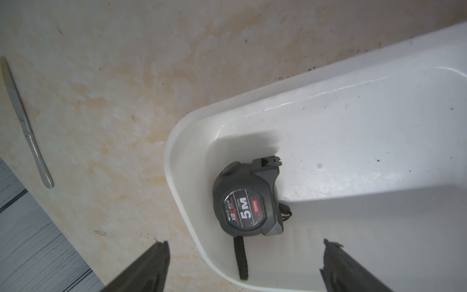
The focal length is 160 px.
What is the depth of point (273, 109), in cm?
15.1
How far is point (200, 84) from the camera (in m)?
0.158
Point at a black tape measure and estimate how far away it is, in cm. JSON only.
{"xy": [248, 210], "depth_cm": 14.9}
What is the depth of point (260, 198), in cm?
14.4
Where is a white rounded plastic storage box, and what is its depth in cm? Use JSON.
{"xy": [362, 124], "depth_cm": 13.8}
